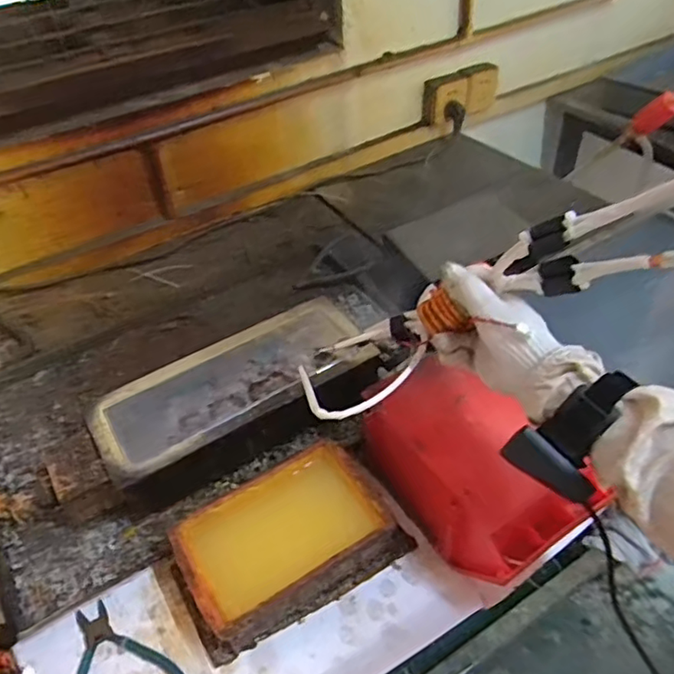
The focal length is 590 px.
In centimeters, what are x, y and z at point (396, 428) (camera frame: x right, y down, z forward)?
(6.3, 9.7, 62.6)

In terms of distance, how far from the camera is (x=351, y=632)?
583 mm

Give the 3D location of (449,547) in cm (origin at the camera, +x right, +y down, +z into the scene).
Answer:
(11.6, 21.6, 60.7)

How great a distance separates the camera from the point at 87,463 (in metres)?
0.655

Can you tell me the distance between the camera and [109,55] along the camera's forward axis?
0.939 metres

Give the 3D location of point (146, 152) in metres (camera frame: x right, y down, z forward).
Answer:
(-0.342, -0.333, 1.062)

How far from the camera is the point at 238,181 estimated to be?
1.191 metres

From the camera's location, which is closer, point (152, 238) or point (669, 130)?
point (152, 238)

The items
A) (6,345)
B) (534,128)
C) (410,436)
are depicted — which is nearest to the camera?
(410,436)

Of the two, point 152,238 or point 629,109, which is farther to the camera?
point 629,109

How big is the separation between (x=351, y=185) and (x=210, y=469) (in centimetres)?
80.3

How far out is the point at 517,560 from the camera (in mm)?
559

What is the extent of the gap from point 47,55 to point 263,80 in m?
0.360

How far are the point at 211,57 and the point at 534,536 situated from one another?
0.921 metres

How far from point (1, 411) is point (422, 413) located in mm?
595

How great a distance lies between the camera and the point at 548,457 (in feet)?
1.516

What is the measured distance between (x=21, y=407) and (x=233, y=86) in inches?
26.01

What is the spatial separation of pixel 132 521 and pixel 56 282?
543 mm

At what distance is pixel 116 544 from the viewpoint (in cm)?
66.4

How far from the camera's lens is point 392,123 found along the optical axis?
1.315m

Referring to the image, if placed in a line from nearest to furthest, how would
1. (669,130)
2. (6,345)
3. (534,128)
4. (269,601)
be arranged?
(269,601), (6,345), (669,130), (534,128)

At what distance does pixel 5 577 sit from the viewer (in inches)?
25.32

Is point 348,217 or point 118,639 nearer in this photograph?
point 118,639
